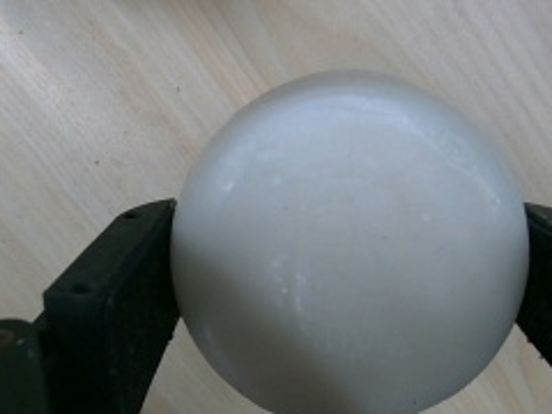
narrower than 0.9 inches, the white rounded soap bar at [350, 228]?
(A) No
(B) Yes
(A)
